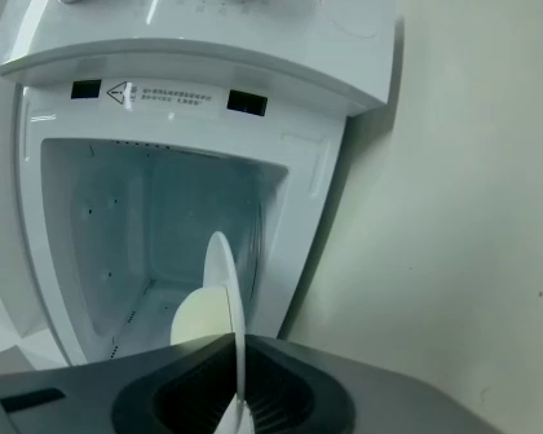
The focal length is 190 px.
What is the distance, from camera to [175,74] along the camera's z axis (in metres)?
0.090

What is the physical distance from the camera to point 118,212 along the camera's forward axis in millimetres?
253

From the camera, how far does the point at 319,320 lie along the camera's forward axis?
5.82 inches

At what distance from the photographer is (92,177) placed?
6.38 inches

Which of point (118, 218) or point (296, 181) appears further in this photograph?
point (118, 218)

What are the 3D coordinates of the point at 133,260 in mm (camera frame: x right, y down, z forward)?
(-265, 79, 314)

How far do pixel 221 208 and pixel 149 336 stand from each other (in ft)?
0.892

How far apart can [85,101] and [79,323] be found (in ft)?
0.678

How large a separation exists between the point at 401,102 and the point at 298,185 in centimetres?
8.4

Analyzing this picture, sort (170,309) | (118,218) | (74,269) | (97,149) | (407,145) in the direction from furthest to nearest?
(170,309), (118,218), (97,149), (74,269), (407,145)

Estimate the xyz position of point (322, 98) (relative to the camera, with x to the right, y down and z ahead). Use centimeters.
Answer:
(3.1, -6.9, 10.6)

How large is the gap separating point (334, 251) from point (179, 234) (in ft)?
1.084

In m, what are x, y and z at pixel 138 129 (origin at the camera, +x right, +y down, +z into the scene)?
(-0.077, -0.055, 0.097)

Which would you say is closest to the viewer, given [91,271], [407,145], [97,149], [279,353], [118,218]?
[279,353]

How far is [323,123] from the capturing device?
12.3cm

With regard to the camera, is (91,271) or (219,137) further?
(91,271)

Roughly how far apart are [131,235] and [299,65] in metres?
0.362

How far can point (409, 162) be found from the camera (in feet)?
0.325

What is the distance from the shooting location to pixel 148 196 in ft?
1.075

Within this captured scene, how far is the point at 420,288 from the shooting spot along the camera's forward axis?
81mm

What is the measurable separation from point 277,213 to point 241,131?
6.0 centimetres

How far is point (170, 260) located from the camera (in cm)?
38.5
